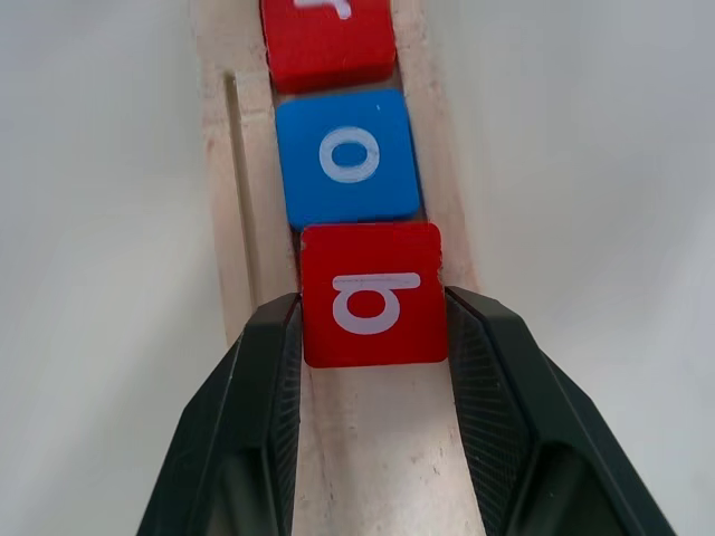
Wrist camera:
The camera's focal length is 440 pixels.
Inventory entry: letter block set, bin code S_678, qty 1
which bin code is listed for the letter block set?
The letter block set is listed under bin code S_678.

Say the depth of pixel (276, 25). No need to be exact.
Close to 11 centimetres.

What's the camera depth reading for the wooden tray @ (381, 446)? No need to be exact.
Roughly 11 centimetres.

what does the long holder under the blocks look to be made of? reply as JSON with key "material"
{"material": "wood"}

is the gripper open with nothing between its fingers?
No, it's on a red block.

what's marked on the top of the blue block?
It has a white ring shape, like a letter O or a zero.

